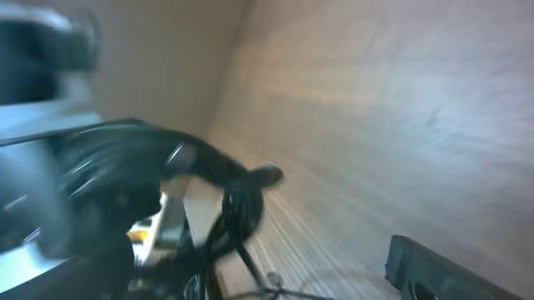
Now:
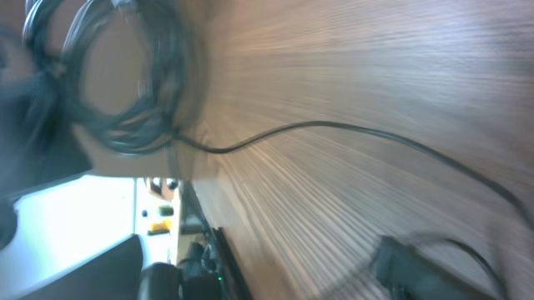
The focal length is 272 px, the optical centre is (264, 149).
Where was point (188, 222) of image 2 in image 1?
[165, 234]
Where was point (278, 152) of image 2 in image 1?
[296, 199]
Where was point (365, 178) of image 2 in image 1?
hidden
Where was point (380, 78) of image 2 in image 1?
[433, 158]
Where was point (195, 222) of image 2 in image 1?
[174, 236]
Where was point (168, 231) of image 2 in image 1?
[140, 242]
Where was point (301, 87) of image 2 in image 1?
[335, 141]
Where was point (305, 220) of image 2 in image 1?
[320, 278]
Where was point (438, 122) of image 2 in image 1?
[499, 221]
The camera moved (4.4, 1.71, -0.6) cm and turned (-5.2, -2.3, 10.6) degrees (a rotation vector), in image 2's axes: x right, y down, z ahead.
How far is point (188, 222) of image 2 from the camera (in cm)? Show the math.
Same point in image 1: (165, 234)
Lens distortion: small
Without the rotation = (165, 234) rotated by (5.2, 2.3, -10.6) degrees = (194, 222)
Parallax in x = 194 - 188 = 6 px, too small to triangulate
Depth ≈ 229.3 cm
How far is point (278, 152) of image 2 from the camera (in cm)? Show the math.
Same point in image 1: (296, 199)
Lens distortion: small
Without the rotation = (296, 199) rotated by (5.2, 2.3, -10.6) degrees = (313, 167)
Parallax in x = 313 - 278 = 35 px
Pixels from centre = 313 - 264 = 49 px
Depth = (focal length * move right - pixels from centre * move ahead) / parallax = (272 * 4.4 - 49 * (-0.6)) / 35 = (1196.8 - (-29.4)) / 35 = 1226.2 / 35 = 35.0 cm
